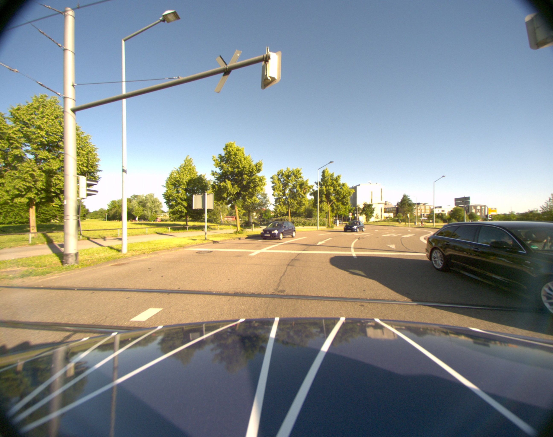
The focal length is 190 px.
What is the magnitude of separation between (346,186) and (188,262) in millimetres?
30358

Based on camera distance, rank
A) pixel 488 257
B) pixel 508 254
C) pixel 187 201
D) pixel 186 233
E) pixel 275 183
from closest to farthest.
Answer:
pixel 488 257, pixel 508 254, pixel 186 233, pixel 187 201, pixel 275 183

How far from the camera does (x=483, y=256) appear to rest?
162 inches

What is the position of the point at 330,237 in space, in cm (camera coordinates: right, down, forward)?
(559, 178, 2057)

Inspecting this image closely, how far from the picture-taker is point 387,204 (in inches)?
1727

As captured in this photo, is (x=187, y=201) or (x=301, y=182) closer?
(x=187, y=201)

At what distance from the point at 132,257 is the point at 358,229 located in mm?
23518

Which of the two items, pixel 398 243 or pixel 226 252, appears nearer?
pixel 226 252

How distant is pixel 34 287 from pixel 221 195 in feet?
50.9

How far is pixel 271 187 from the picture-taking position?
2903 cm

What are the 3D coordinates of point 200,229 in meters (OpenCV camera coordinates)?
(-10.00, 1.18, 25.28)

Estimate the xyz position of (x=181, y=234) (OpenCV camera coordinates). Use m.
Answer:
(-10.05, 1.40, 20.29)

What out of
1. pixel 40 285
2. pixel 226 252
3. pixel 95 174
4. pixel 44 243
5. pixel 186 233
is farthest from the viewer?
pixel 186 233

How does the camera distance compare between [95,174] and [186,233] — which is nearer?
[95,174]

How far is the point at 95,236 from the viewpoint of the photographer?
16040 millimetres

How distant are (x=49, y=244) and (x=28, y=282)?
9616mm

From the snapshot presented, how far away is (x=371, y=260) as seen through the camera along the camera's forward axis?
844 cm

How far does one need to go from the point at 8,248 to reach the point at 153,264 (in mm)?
10294

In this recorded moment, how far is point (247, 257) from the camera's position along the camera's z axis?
8.68 meters

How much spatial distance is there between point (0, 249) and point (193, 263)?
1142 centimetres

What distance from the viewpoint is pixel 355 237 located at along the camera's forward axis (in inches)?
805

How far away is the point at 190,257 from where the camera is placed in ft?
29.2

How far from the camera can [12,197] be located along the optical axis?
1164cm
